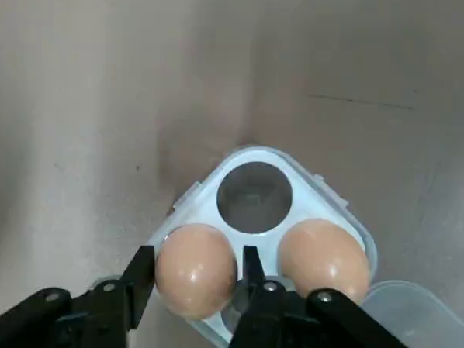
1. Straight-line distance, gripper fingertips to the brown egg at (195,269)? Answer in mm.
27
